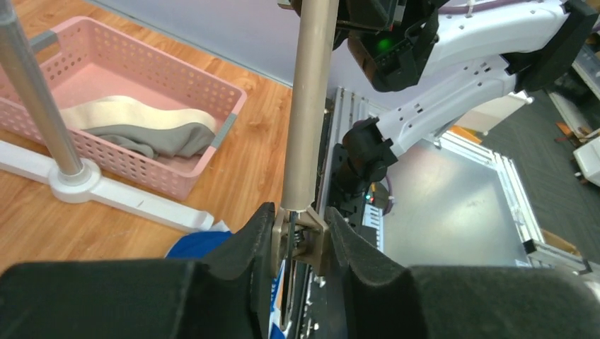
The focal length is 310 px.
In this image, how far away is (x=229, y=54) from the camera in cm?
77.5

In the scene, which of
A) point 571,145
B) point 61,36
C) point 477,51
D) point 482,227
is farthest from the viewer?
point 571,145

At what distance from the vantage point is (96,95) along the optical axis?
0.505m

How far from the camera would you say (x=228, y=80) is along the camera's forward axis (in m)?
0.654

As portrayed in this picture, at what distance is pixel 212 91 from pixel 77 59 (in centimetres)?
22.4

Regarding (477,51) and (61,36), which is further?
(61,36)

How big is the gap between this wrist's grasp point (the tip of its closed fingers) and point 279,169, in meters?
0.420

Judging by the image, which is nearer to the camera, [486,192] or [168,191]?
[168,191]

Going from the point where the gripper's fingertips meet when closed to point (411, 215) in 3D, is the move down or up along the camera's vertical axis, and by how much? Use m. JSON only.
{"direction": "down", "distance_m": 0.068}

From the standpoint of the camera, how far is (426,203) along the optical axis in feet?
2.164

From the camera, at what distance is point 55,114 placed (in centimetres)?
30.0

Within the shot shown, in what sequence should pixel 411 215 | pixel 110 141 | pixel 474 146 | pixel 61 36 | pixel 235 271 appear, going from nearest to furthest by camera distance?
pixel 235 271
pixel 110 141
pixel 61 36
pixel 411 215
pixel 474 146

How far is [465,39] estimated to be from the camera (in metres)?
0.329

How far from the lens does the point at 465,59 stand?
34.9 centimetres

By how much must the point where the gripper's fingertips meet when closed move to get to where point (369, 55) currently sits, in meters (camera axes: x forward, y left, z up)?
(0.148, -0.063, 0.133)

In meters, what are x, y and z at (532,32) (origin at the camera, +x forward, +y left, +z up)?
(0.348, -0.262, 0.162)

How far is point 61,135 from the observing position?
0.321 meters

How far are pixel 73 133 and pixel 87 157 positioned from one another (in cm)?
4.4

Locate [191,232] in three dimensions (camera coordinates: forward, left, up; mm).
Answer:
(429, 161, -84)

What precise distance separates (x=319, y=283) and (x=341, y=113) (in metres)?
0.417

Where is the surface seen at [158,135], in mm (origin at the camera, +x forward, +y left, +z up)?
(450, 218, 54)

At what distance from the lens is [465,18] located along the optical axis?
33.4 centimetres

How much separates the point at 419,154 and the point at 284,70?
0.405 m

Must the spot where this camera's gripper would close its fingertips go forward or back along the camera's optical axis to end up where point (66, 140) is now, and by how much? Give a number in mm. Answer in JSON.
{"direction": "forward", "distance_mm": 182}

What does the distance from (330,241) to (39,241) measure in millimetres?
412

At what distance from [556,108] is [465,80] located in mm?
4506

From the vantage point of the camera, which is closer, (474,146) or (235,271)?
(235,271)
